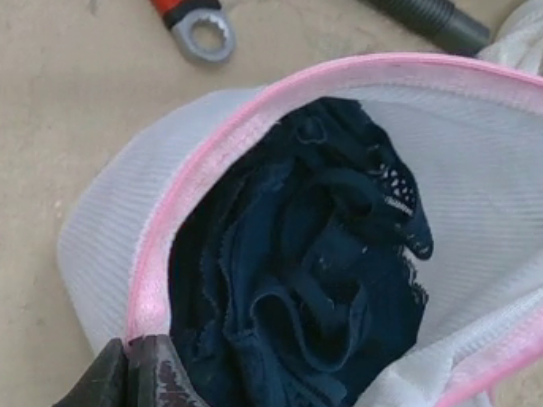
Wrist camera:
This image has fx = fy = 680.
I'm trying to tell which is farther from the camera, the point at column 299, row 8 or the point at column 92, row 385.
The point at column 299, row 8
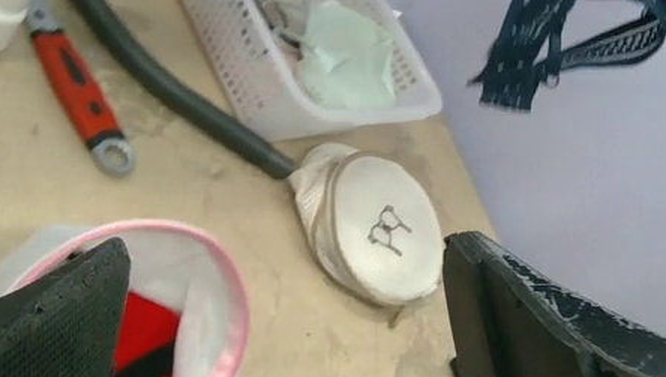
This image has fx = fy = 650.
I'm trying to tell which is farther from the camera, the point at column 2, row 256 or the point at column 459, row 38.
The point at column 459, row 38
